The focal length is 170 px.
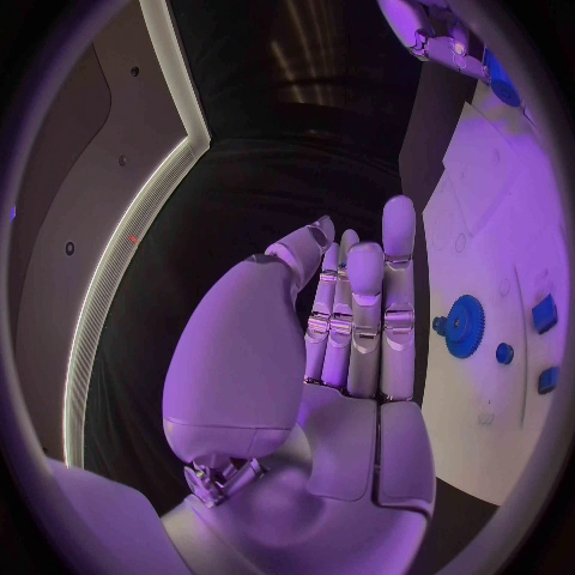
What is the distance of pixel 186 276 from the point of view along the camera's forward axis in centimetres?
74.7

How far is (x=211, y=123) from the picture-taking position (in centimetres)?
104.4

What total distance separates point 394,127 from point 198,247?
1.357 meters

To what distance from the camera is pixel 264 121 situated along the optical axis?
0.997 meters

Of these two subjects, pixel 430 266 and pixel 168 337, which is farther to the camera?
pixel 168 337

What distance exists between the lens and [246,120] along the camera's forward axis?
1.006m

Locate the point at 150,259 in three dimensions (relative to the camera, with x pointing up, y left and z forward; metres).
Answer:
(0.147, 0.880, 0.804)

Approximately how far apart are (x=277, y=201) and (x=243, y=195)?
0.215 metres

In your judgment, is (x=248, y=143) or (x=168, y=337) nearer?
(x=168, y=337)

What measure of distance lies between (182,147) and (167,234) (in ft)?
2.138

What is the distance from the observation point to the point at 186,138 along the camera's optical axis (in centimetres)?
98.1

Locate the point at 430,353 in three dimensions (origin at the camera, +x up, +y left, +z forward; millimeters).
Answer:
(-85, -226, 199)

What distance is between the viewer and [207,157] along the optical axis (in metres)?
1.104

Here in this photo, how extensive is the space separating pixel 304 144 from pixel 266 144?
29.0cm

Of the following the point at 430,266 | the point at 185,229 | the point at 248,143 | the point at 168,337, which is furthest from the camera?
the point at 248,143

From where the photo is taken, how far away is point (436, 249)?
0.229 m

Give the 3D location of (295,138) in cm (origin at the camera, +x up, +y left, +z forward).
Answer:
(91.1, -3.6, 105.0)

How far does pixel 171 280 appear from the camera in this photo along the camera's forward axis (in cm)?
74.5

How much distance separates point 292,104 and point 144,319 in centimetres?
141.4

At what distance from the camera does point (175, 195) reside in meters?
0.984

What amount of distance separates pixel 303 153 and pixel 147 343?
1.306 meters

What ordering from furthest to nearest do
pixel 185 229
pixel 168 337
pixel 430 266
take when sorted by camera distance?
pixel 185 229, pixel 168 337, pixel 430 266

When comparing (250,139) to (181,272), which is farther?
(250,139)
